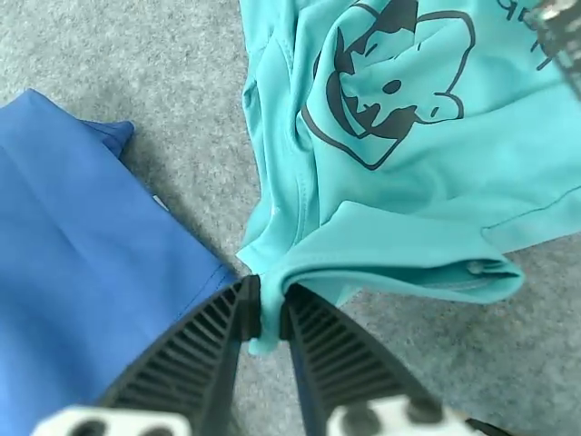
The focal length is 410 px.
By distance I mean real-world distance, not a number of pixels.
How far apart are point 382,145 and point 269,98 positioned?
0.076 meters

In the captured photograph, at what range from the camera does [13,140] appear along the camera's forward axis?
0.219 metres

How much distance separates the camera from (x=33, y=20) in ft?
1.097

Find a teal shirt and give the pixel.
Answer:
[390, 183]

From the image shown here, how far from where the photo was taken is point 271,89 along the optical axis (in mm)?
250

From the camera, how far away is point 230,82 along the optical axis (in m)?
0.279

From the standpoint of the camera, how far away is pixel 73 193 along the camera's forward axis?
0.233 m

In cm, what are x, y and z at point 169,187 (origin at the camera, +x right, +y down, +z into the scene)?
(-8.3, -2.2, 28.3)

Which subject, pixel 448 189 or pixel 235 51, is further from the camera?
pixel 235 51

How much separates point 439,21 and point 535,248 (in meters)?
0.134

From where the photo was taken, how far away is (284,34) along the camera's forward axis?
253 millimetres

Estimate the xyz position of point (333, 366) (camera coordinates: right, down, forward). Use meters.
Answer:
(0.010, 0.033, 0.092)

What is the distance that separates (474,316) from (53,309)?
0.225 m

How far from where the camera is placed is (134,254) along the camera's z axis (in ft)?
0.786

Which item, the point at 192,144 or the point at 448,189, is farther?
the point at 192,144

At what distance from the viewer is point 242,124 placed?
273 mm

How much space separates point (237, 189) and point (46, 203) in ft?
0.356
